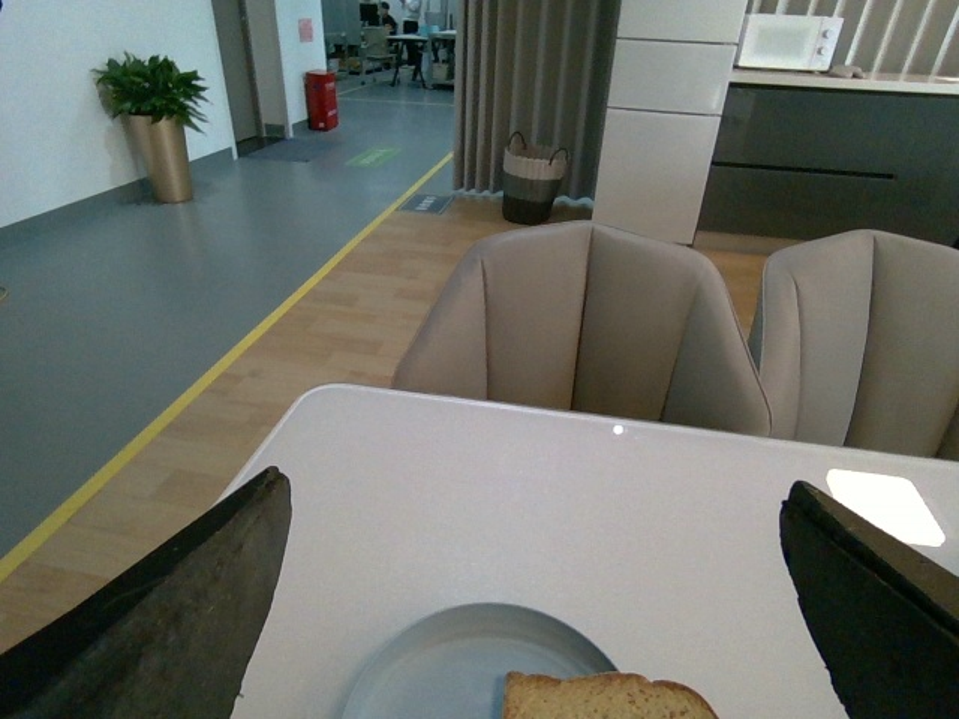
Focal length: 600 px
Question: In the wrist view, how should the gripper be shifted to sit in line with the plate @ (444, 667) (m)? Count right and down as positive.
Answer: [-0.034, 0.340]

Question: I need the offset from my fingertips to the bread @ (610, 695) along my own left/right, up/down and forward/back axes. [m] Positive means right and down and forward.
Answer: [0.077, 0.309, 0.151]

Question: What is the depth gap between the gripper fingertips and the plate @ (444, 667), along the approach direction only (m)?
Answer: 0.191

